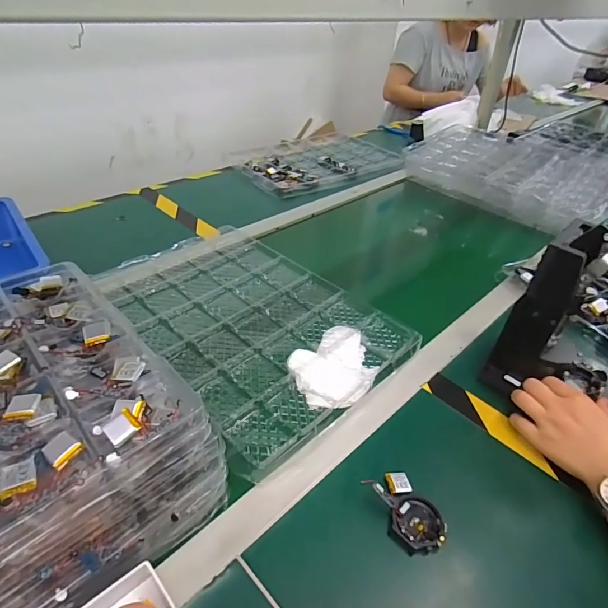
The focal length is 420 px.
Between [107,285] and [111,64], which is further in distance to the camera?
[111,64]

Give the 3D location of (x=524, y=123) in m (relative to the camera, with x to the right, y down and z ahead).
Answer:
(0.889, -0.729, 1.677)

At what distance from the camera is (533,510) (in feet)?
1.386

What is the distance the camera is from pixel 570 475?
1.459ft

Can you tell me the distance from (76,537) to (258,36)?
7.573 ft

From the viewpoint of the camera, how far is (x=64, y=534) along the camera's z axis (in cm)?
27.9

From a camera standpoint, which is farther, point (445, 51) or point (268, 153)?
point (445, 51)

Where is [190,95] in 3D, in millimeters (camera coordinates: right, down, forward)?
(-539, -986, 1964)

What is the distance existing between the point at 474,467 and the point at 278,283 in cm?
38.5

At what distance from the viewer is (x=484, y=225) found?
3.300ft

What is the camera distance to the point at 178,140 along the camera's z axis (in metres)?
1.994

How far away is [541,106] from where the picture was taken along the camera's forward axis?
6.862 ft

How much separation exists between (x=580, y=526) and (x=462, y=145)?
3.189 ft

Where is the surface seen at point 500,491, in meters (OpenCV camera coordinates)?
(0.209, 0.199, 0.440)

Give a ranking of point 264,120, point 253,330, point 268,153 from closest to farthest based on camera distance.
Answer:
point 253,330 < point 268,153 < point 264,120

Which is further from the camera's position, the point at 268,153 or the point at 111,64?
the point at 111,64

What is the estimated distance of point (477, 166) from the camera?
1.017 metres

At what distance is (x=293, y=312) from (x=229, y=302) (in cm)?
10.1

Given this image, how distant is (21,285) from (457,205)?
94.8cm

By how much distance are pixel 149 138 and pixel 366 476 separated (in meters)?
1.921

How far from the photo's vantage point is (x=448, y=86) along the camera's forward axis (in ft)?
5.927

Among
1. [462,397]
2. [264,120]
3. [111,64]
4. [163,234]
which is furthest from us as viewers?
[264,120]

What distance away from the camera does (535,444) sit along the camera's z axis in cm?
46.3
